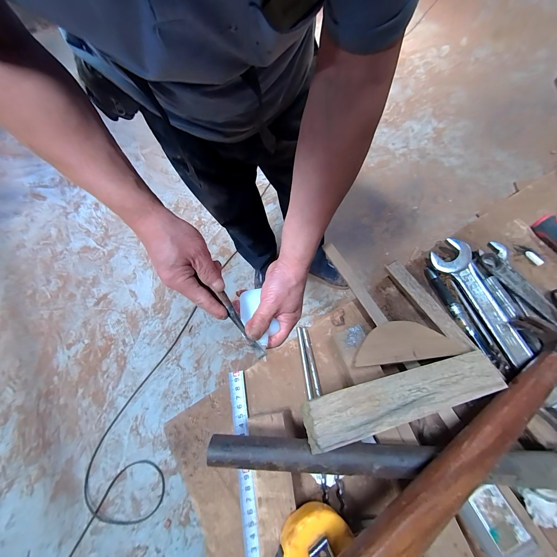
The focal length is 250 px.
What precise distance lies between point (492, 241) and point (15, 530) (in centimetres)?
151.0

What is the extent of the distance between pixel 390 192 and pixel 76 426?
5.375 feet

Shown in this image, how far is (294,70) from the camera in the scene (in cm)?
41.1

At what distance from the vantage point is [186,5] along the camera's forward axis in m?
0.192

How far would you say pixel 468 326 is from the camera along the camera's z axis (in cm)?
31.6

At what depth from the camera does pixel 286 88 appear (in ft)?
1.439

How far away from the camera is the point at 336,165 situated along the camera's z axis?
285 millimetres

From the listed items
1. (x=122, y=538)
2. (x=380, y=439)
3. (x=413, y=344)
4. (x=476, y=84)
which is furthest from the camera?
(x=476, y=84)

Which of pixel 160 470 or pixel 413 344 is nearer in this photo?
pixel 413 344

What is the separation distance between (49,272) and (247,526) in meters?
1.420

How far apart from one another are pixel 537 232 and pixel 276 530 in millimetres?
488

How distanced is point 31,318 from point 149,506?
0.893m

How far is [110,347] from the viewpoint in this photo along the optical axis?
1040mm

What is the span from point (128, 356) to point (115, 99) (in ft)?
3.032

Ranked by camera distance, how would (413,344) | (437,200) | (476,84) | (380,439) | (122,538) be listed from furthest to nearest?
(476,84) > (437,200) > (122,538) > (413,344) > (380,439)

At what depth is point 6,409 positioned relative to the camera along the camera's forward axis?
962 millimetres

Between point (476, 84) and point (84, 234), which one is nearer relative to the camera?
point (84, 234)

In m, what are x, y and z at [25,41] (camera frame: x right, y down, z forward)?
(-0.255, -0.239, 0.256)

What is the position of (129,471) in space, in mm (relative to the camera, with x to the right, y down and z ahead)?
(-506, 655, 862)

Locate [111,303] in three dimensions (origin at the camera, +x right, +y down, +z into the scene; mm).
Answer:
(-727, 108, 1103)

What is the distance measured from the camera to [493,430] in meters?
0.221

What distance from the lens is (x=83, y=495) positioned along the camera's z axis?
2.773ft

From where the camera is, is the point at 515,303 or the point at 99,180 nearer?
the point at 99,180
